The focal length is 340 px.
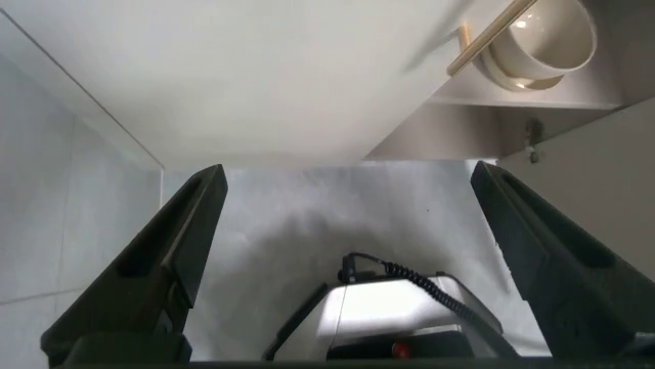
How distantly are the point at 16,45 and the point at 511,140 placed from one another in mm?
879

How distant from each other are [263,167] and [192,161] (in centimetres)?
13.5

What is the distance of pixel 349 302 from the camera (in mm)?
572

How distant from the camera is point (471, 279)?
899 mm

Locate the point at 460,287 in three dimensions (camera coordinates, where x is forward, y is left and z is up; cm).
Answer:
(62.4, -24.9, -18.3)

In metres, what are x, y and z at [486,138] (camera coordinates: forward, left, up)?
(0.840, -0.402, 0.127)

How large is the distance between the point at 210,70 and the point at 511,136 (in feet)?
2.449

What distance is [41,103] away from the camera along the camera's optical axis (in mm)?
329

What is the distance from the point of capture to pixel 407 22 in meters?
0.262

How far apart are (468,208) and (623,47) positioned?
480mm

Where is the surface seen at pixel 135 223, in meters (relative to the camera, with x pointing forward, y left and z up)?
(0.611, 0.350, -0.063)

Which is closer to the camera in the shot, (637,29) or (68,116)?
(68,116)

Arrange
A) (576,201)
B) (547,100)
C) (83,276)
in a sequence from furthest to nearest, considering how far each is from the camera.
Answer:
(576,201) > (547,100) > (83,276)

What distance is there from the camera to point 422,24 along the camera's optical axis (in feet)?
0.871

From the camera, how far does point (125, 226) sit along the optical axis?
56.8 cm

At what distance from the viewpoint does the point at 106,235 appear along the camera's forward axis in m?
0.504

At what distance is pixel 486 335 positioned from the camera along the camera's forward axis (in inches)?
23.91

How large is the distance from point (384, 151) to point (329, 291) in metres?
0.352

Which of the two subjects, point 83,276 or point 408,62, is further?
point 83,276

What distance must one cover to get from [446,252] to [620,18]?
1.940ft

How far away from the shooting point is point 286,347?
55.3 centimetres

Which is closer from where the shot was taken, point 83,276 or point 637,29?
point 83,276

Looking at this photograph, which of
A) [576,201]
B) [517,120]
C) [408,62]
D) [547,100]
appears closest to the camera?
[408,62]
